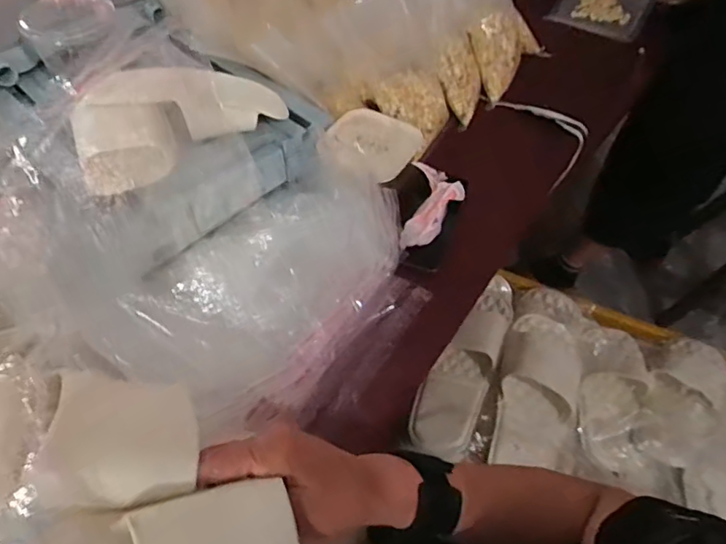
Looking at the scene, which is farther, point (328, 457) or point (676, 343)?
point (676, 343)

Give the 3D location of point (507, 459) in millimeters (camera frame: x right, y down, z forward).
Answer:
(199, 260, 743)

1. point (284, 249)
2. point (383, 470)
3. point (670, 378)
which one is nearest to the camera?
point (383, 470)

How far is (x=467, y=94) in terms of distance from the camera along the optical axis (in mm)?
777

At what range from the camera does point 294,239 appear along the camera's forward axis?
1.881ft

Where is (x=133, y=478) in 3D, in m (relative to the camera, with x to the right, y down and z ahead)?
(-0.130, 0.118, 0.296)

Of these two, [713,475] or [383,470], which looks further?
[713,475]

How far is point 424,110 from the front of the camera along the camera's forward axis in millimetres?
711

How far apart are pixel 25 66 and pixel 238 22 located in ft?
0.959

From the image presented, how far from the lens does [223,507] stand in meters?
0.279

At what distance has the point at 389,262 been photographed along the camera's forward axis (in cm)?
54.3

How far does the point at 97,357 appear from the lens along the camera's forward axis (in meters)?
0.479

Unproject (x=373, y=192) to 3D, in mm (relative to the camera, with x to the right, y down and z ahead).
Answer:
(10, -79, 528)

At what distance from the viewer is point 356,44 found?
659 millimetres

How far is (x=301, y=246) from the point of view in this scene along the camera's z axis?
0.567 metres

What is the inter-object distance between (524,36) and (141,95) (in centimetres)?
61.2

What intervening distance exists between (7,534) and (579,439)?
2.302ft

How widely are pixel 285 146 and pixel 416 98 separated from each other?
7.66 inches

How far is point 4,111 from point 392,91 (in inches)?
19.99

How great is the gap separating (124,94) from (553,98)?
3.161 ft

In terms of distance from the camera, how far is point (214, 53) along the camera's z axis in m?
0.669

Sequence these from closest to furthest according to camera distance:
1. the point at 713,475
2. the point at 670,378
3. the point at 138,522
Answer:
the point at 138,522, the point at 713,475, the point at 670,378

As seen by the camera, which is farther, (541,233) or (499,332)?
(541,233)
